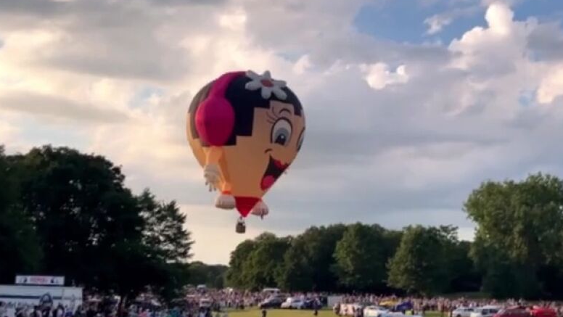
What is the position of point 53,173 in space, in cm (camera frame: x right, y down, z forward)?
(-1664, 106, 6554)

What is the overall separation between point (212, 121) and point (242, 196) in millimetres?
3216

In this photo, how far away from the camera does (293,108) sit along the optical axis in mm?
30750

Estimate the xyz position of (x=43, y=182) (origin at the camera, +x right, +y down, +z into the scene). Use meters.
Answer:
(-17.13, 1.73, 64.78)

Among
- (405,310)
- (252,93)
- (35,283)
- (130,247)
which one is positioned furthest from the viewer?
(405,310)

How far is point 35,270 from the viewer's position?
182ft

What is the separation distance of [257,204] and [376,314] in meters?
21.1

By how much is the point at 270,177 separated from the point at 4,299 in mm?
14887

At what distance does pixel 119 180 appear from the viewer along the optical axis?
67945mm

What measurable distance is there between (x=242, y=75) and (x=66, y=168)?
37777 mm

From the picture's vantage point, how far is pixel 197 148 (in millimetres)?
31539

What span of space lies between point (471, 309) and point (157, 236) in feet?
92.4

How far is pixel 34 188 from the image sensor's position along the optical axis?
212ft

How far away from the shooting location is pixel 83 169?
66146 mm

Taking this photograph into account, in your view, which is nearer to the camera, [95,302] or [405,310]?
[95,302]

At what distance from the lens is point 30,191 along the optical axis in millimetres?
65008

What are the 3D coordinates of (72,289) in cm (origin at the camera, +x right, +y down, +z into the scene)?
(-937, 590, 4040)

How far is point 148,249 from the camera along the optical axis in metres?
64.6

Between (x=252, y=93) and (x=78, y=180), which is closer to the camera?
(x=252, y=93)

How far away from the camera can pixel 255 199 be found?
3205 centimetres

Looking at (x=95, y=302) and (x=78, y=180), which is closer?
(x=95, y=302)

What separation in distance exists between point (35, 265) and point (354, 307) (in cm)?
3147

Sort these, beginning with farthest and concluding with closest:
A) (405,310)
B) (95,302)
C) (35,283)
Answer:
(405,310) > (95,302) > (35,283)
